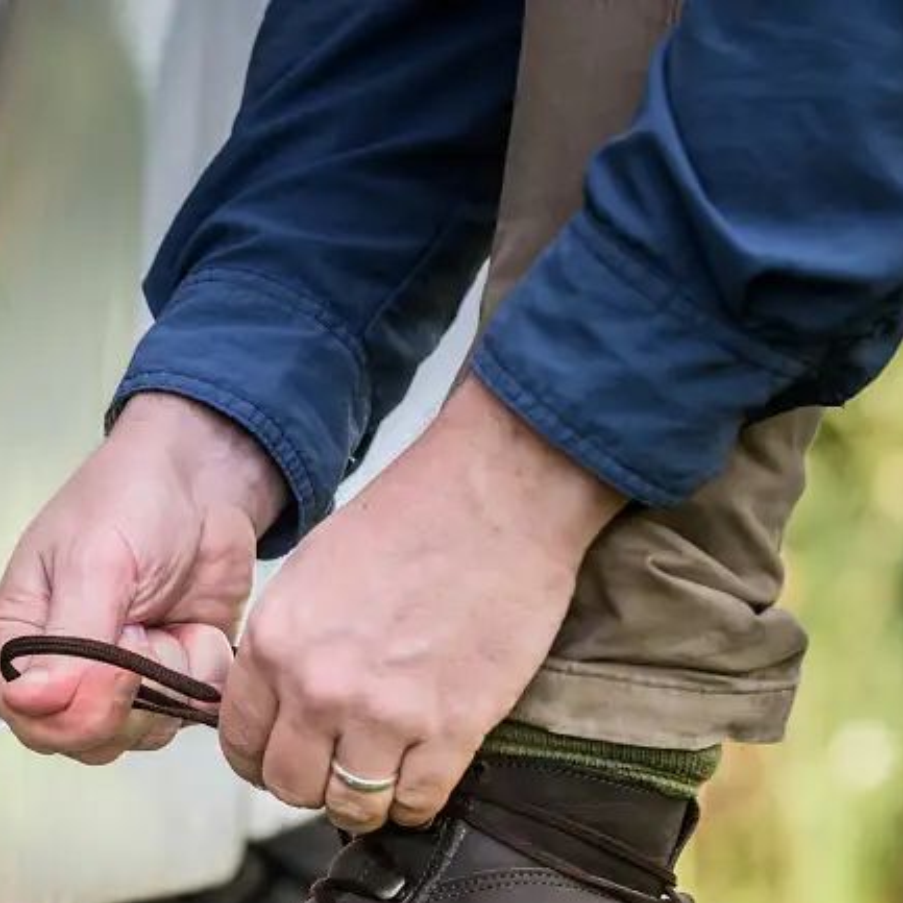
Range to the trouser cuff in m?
1.87 meters

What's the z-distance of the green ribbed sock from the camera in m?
1.89 meters

